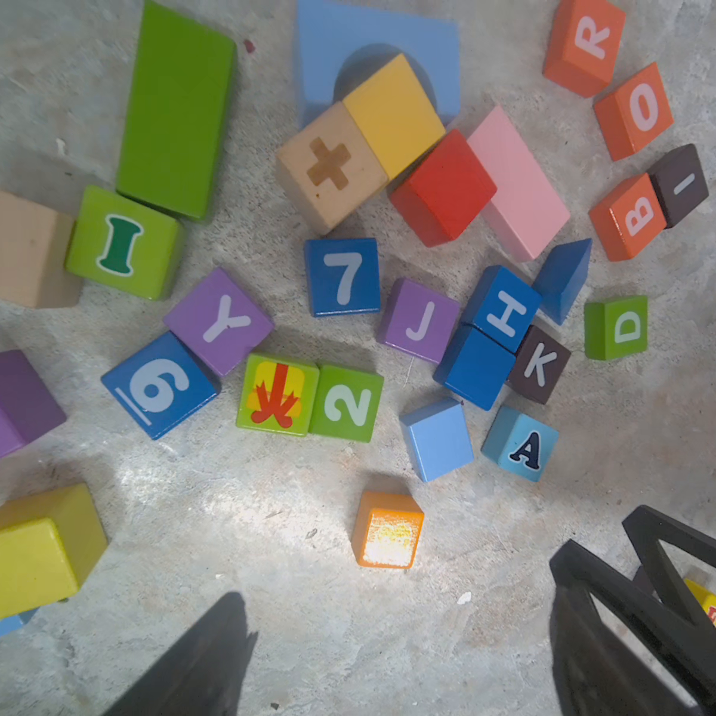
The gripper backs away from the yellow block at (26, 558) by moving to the right.
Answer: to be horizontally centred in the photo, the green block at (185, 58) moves right.
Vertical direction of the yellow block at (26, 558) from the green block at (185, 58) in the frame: down
